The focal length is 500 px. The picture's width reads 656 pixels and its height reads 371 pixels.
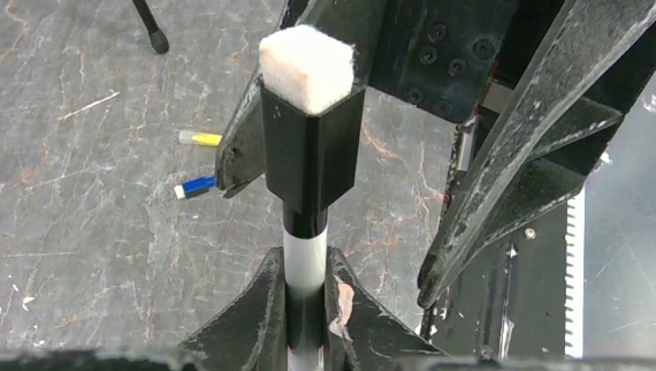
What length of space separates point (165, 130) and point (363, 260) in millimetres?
248

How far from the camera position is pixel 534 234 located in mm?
474

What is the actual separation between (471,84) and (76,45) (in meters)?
0.558

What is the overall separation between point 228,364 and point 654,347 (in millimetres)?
477

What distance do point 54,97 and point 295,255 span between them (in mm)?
533

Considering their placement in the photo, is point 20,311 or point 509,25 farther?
point 20,311

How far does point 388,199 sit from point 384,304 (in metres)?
0.108

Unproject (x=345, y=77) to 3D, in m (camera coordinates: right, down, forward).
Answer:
(0.002, -0.015, 0.072)

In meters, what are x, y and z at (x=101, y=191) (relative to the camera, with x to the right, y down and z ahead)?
(-0.220, 0.006, 0.476)

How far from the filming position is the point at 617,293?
0.451 meters

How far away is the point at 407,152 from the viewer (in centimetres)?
52.4

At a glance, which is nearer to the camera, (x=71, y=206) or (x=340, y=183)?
(x=340, y=183)

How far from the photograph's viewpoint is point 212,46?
23.30 inches

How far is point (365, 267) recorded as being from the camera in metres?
0.451

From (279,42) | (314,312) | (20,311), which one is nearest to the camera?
(279,42)

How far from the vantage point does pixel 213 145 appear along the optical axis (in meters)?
0.511

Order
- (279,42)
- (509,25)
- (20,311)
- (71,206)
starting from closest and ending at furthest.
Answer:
(279,42), (509,25), (20,311), (71,206)

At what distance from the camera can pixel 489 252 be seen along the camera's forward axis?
0.465 metres

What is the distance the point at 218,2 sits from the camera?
636 mm

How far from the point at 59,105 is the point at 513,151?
1.786 ft

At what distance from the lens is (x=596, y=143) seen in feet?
0.471

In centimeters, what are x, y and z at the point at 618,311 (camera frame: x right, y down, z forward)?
(25.7, 11.2, 44.2)

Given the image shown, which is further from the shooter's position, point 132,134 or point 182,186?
point 132,134
